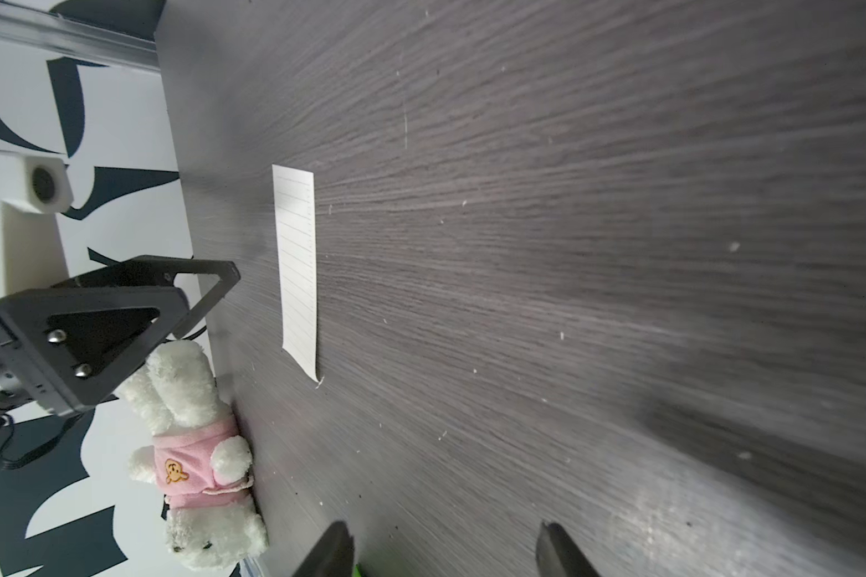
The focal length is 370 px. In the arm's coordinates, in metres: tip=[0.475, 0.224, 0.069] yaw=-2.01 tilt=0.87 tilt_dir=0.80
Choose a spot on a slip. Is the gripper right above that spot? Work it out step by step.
Slip: at (297, 269)
Spot straight below the gripper: (567, 463)
Gap right in the picture ≈ -0.226 m
Gap up in the picture ≈ 0.050 m
Picture right, in the arm's axes = (cos(yaw), sin(yaw)) = (cos(-2.01), sin(-2.01)) = (-0.425, -0.905)
Picture up, in the arm's axes = (-sin(yaw), cos(yaw)) = (0.905, -0.425)
Move = gap right × picture right + gap up × picture up = -0.226 × (-0.425, -0.905) + 0.050 × (0.905, -0.425) = (0.141, 0.183) m
Goal = tip + move = (0.475, 0.224) + (0.141, 0.183) = (0.616, 0.407) m
Distance to move = √(0.141² + 0.183²) = 0.231 m
Lined up (within 0.02 m)? 0.231 ≥ 0.02, so no
